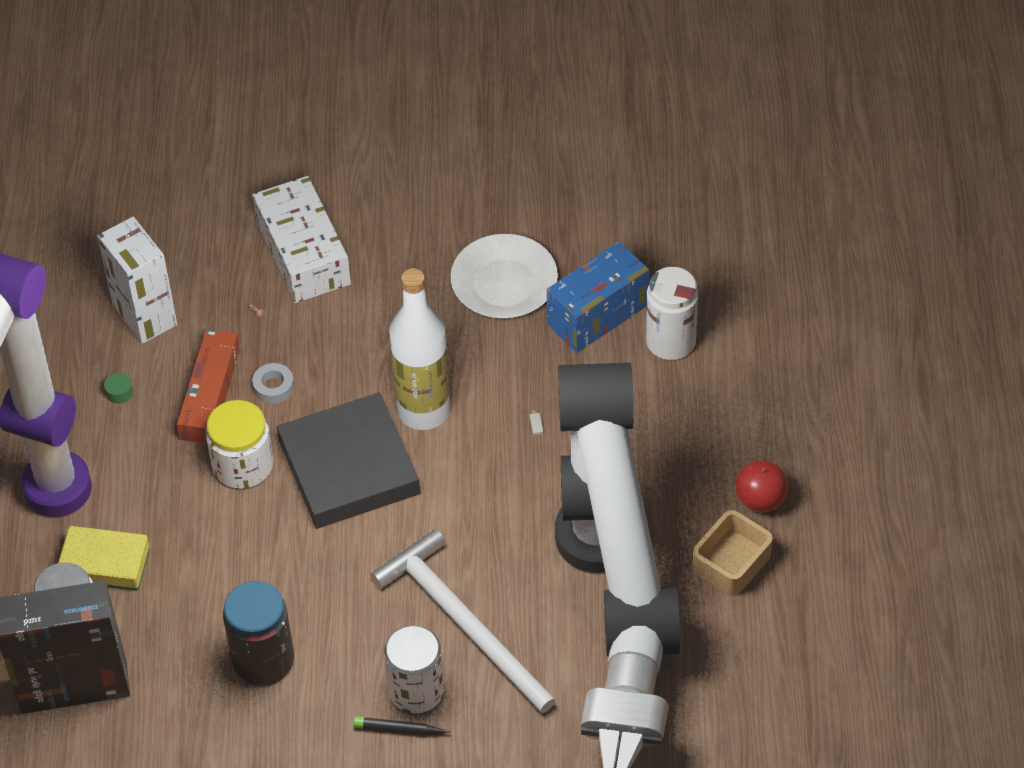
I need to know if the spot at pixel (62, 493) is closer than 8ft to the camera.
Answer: no
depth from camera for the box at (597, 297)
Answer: 13.5ft
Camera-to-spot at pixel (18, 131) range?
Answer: 14.6ft
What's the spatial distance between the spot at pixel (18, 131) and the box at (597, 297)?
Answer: 3.2ft
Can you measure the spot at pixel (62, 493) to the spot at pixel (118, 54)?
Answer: 2.8ft
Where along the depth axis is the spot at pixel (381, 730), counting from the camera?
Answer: 12.5ft
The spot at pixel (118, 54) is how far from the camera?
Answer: 14.9ft
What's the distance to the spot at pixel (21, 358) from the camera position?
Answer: 12.3ft
